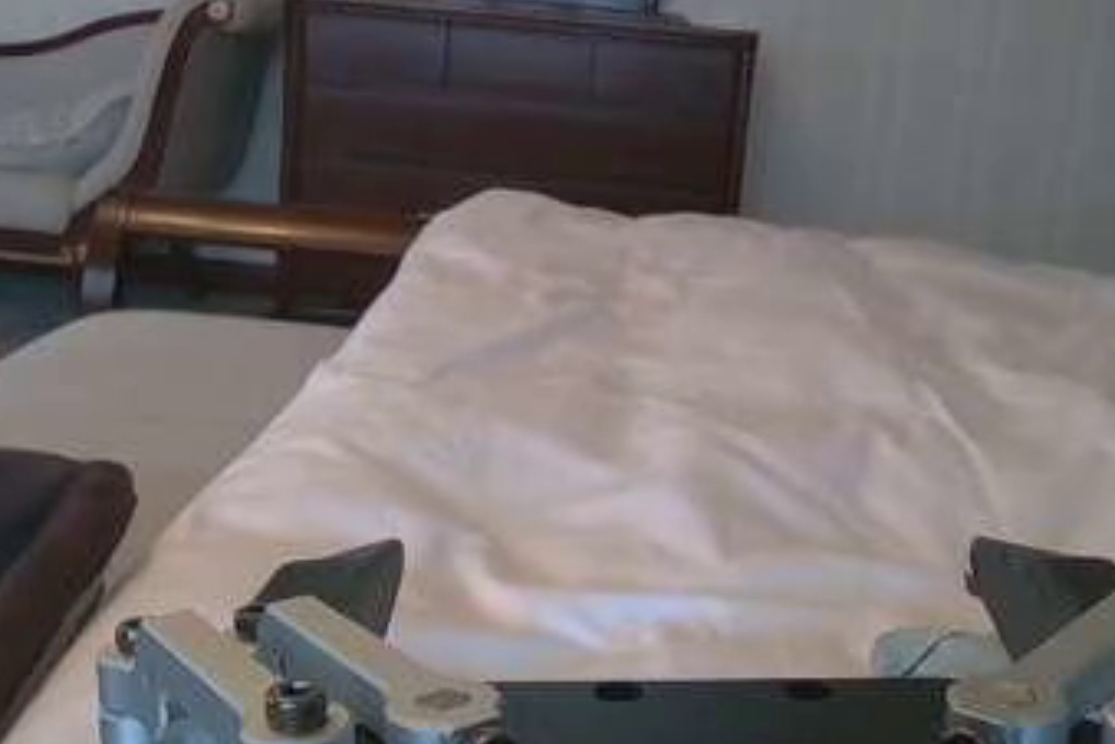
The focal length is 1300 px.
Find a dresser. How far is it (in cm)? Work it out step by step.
Location: (425, 103)
Opposite edges: (287, 98), (744, 115)
Span in pixels = sqrt((744 - 287)^2 + (115 - 98)^2) = 457 px
Real span ≈ 113.1 cm
Depth = focal length * real span / span in pixels = 1300 * 113.1 / 457 = 321.7 cm
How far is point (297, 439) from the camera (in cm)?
73.1
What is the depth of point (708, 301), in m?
1.246
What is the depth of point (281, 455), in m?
0.707
